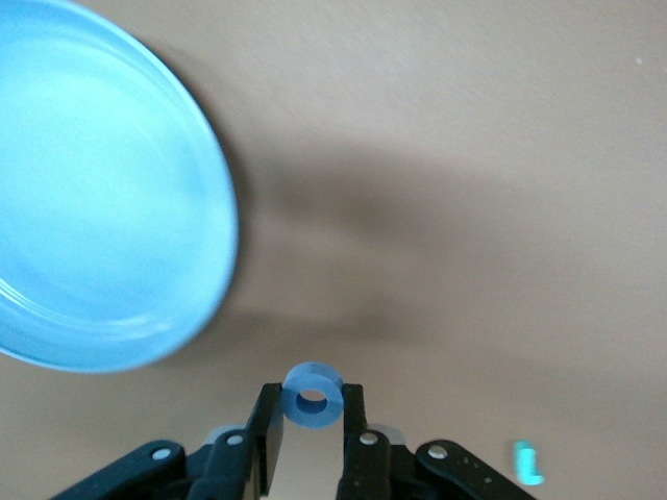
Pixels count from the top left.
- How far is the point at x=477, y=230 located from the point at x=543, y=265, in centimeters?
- 4.5cm
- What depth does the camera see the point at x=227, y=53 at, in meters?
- 0.204m
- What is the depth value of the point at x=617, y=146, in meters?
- 0.210m
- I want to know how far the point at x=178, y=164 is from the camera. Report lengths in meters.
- 0.217m
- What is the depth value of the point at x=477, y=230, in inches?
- 9.0in
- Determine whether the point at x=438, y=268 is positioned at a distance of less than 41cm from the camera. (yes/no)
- Yes
